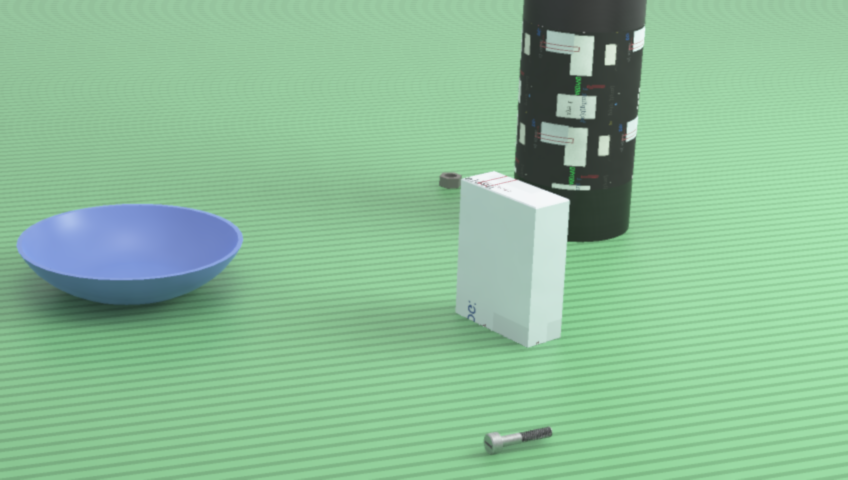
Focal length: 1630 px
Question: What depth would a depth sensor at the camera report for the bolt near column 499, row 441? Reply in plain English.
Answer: Its depth is about 86.0 centimetres.

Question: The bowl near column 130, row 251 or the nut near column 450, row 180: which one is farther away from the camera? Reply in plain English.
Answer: Looks like the nut.

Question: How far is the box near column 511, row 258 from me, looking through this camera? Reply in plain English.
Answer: I'd estimate 99.4 centimetres.

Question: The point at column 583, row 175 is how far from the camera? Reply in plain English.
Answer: 116.6 centimetres or so.

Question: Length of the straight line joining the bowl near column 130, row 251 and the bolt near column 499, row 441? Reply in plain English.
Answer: The distance is about 36.4 centimetres.

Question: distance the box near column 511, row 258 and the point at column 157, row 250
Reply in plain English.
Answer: The distance is about 26.6 centimetres.

